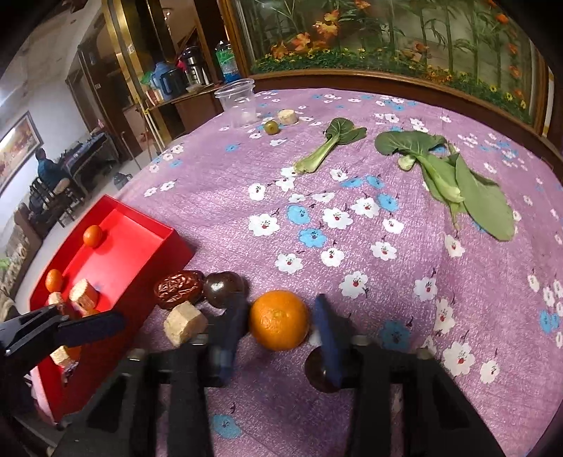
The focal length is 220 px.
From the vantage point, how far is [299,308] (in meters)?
0.112

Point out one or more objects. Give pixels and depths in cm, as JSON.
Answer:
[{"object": "orange", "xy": [280, 320], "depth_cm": 10.6}]

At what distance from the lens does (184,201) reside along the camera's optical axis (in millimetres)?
235

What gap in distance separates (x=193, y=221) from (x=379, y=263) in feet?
0.588

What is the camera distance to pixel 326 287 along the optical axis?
141mm

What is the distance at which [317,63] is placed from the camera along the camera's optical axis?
33.91 inches

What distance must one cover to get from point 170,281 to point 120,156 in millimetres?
4055

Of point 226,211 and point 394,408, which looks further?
point 226,211

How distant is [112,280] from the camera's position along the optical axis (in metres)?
0.183

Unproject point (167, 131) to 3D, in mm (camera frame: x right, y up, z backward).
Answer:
(-1066, 1074, -1688)

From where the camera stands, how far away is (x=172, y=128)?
171.5 centimetres

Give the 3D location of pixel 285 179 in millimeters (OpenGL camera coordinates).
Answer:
(8, 66, -220)

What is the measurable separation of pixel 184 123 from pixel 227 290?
1.744 m

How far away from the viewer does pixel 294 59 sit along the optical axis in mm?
894

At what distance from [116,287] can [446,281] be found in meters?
0.296

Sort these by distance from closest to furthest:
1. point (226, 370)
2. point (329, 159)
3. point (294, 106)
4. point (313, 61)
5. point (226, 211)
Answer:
point (226, 370)
point (226, 211)
point (329, 159)
point (294, 106)
point (313, 61)

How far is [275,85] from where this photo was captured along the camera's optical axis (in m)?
1.036

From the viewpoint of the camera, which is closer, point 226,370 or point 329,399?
point 226,370
